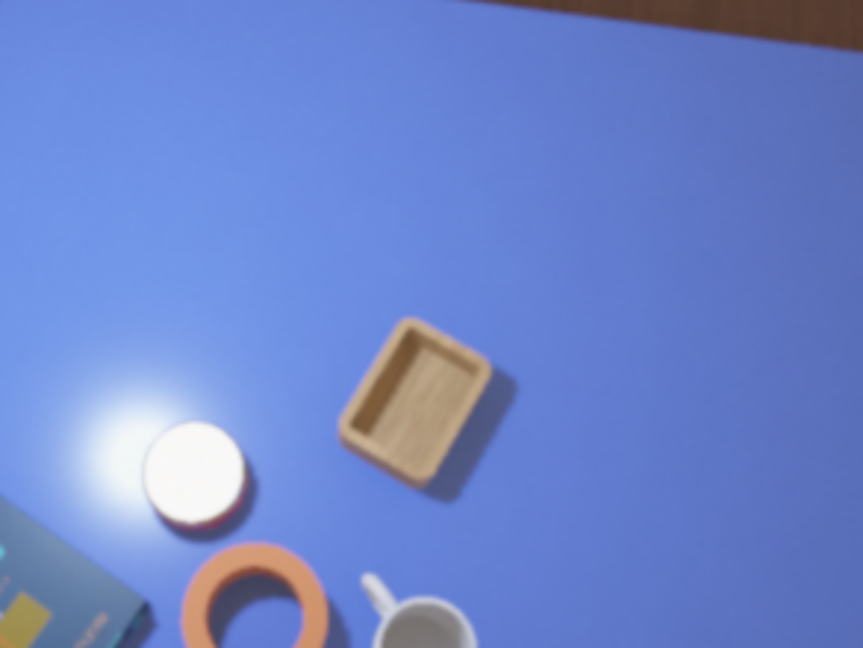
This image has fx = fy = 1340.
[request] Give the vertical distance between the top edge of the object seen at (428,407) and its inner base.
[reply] About 4 centimeters
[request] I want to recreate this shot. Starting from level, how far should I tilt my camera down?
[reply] About 71°
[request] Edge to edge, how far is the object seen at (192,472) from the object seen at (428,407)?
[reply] About 8 centimeters
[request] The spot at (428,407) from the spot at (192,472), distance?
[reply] About 20 centimeters
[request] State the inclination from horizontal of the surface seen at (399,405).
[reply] About 0°
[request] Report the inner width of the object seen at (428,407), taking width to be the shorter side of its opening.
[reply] About 7 centimeters
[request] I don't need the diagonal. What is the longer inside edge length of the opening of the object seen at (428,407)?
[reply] About 10 centimeters
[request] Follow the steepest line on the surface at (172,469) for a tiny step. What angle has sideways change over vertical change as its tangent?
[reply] About 90°
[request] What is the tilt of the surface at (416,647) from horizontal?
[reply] About 0°
